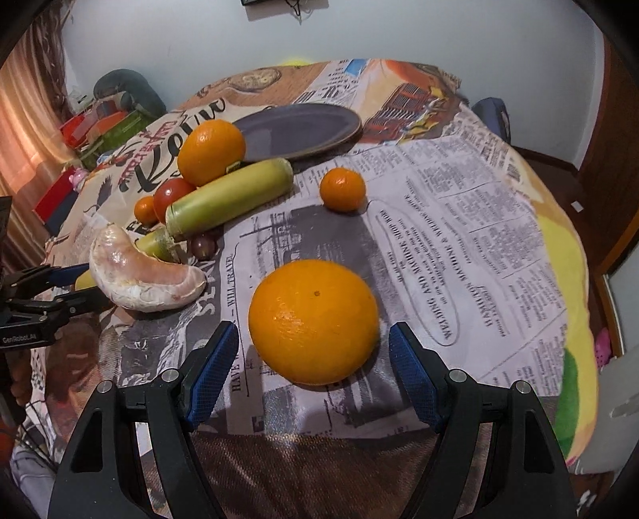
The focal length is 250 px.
Viewed upside down, would the large orange at [314, 325] look higher in the photo than the tomato at [171, 190]?
Options: no | yes
Answer:
yes
Dragging both straight at the camera, does the tomato at [171, 190] reach it before the large orange at [314, 325]?
Options: no | yes
Answer:
no
In a depth image where larger numbers mean farther from the camera, which would have the smaller value, the tomato at [171, 190] or the large orange at [314, 325]?
Options: the tomato | the large orange
Answer:
the large orange
Suppose each object is pasted where the other one was. Is the tomato at [171, 190] now to the right or left of the large orange at [314, 325]?
Options: right | left
Answer:
right
To centre the tomato at [171, 190] in the photo, should the camera be panned left or right?
Options: left | right
Answer:
left
